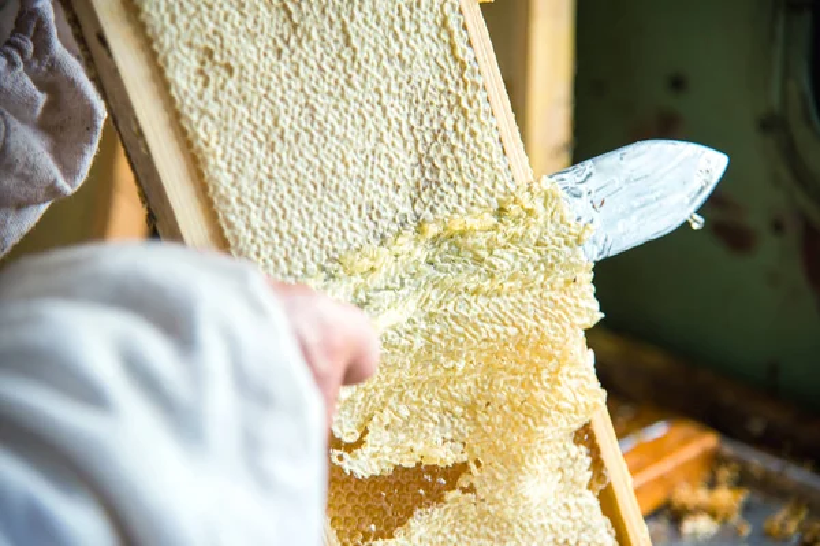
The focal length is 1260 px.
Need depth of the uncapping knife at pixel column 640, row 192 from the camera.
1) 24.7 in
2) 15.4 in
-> 1
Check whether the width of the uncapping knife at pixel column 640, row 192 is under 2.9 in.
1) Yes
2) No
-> 1
